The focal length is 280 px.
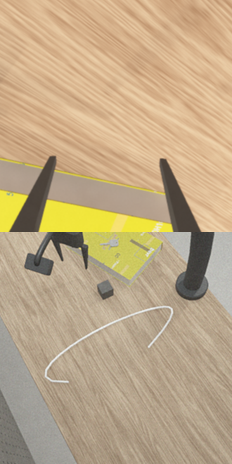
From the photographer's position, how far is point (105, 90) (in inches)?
8.20

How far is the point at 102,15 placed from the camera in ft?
0.596

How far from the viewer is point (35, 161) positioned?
0.792 ft

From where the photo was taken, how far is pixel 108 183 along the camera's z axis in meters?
0.253

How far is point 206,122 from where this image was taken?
223mm

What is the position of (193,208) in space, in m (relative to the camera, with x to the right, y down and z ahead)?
(0.075, 0.090, 0.273)

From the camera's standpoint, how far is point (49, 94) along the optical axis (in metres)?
0.209

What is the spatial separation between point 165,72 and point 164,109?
30 mm

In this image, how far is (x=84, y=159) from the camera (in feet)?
0.791

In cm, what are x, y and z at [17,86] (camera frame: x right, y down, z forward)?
(-7.2, -2.1, 20.6)

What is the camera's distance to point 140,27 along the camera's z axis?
0.610 feet

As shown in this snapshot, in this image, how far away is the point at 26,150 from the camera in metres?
0.235

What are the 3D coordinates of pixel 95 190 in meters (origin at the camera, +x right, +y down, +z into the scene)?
(-0.018, 0.064, 0.240)
